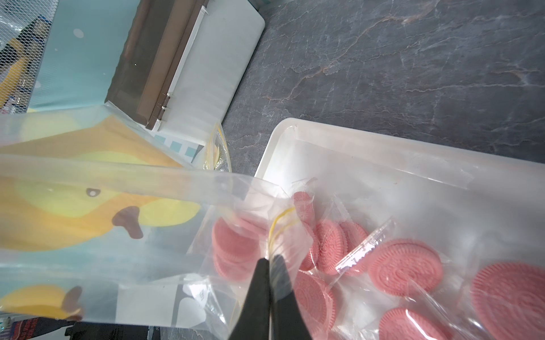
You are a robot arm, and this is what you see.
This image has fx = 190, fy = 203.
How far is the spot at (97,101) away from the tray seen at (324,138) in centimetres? 56.4 cm
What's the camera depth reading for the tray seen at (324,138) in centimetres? 22.9 cm
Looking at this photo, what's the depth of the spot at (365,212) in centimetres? 17.6 cm
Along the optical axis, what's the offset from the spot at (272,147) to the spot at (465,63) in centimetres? -12.4 cm
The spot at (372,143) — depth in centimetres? 18.1 cm
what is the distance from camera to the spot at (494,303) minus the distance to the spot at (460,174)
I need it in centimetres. -3.2 cm
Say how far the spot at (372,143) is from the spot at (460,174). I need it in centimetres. 6.5 cm
